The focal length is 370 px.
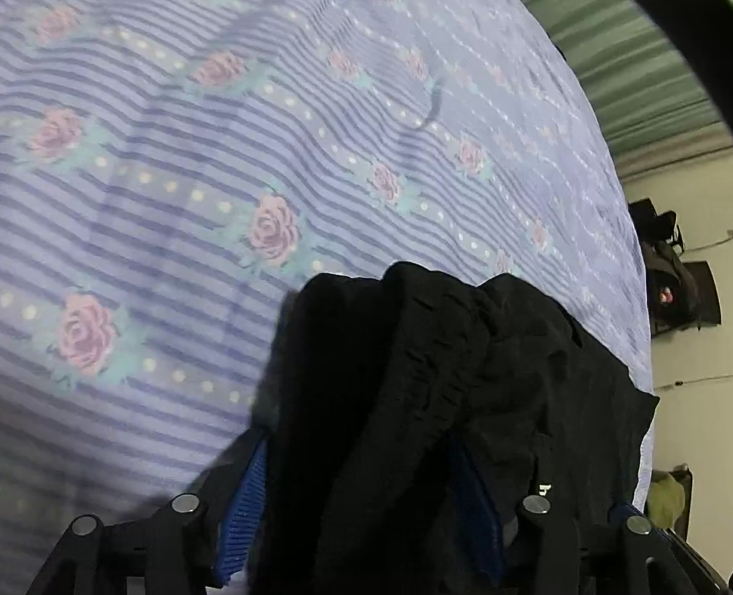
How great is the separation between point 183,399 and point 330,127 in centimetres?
10.8

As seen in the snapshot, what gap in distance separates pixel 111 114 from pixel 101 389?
0.254 feet

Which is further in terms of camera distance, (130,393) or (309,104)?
(309,104)

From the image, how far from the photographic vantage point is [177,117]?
0.090 meters

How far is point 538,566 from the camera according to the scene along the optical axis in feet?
0.159

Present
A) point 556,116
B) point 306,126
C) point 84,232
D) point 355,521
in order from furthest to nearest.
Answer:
point 556,116
point 306,126
point 355,521
point 84,232

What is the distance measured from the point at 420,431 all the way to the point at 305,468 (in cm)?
3.7

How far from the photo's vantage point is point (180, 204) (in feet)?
0.287

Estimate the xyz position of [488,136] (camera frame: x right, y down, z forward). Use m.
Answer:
(0.077, -0.104, 0.209)

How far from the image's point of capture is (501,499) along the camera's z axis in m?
0.072

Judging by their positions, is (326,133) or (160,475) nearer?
(160,475)

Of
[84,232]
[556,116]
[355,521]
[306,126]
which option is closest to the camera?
[84,232]

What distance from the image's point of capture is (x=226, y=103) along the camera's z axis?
10.2 centimetres

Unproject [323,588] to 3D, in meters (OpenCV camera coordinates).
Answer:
(-0.013, 0.085, 0.082)

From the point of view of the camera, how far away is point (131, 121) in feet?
0.266

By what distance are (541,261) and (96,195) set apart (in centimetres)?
23.6

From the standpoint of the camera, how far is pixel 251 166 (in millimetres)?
104

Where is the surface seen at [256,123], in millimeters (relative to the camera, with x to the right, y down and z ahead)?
(-35, -58, 107)

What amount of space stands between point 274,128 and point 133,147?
47 millimetres

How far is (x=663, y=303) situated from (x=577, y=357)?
6.721 ft

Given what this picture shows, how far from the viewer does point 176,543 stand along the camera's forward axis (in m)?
0.053

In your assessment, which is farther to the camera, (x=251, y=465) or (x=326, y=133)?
(x=326, y=133)

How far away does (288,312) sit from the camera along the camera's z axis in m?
0.112
